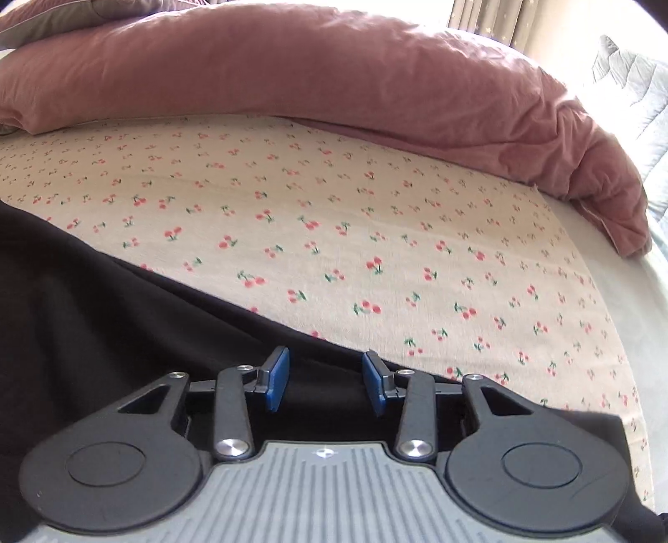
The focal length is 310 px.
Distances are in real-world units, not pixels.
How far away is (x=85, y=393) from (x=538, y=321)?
32.8 centimetres

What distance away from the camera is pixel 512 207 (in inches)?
13.67

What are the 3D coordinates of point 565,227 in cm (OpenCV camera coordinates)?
(35.5, -8.8, 35.3)

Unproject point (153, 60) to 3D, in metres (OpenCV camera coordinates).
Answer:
(-0.227, -0.301, 0.286)

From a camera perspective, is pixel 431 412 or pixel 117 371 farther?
pixel 117 371

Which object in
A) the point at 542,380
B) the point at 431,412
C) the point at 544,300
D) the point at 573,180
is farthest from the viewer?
the point at 573,180

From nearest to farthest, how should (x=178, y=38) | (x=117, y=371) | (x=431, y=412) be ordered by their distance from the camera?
(x=431, y=412)
(x=117, y=371)
(x=178, y=38)

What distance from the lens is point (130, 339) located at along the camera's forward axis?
138 mm

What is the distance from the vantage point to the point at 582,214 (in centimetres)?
40.8

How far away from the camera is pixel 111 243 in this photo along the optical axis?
202 mm

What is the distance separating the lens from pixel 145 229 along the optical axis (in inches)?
8.58

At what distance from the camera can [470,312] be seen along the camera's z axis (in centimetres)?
21.8

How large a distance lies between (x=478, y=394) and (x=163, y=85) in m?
0.462

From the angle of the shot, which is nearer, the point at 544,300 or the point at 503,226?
the point at 544,300

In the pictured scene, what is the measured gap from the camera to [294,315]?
0.191 meters

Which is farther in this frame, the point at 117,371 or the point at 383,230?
the point at 383,230

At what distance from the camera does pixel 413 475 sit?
0.049m

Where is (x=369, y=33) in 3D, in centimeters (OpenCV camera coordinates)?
(6.0, -34.0, 31.3)

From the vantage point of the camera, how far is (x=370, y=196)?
11.87 inches

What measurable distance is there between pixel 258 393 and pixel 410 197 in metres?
0.283

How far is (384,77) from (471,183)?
0.596 feet

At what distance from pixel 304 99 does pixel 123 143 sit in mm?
247

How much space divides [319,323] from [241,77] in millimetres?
335
